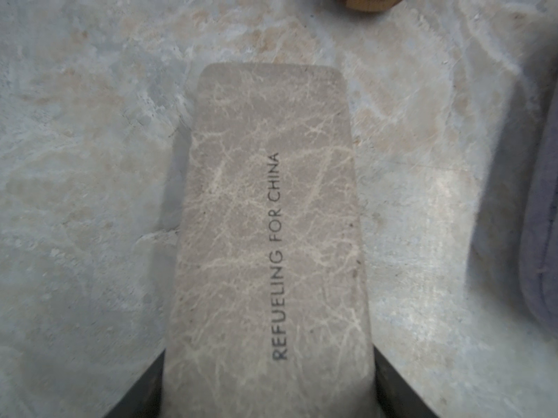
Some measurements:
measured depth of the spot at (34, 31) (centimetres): 16
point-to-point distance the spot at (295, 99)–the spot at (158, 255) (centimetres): 11
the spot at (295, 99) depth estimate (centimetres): 11
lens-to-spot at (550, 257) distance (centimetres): 10
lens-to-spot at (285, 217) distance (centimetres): 9
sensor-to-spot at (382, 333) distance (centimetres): 12
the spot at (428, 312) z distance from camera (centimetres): 12
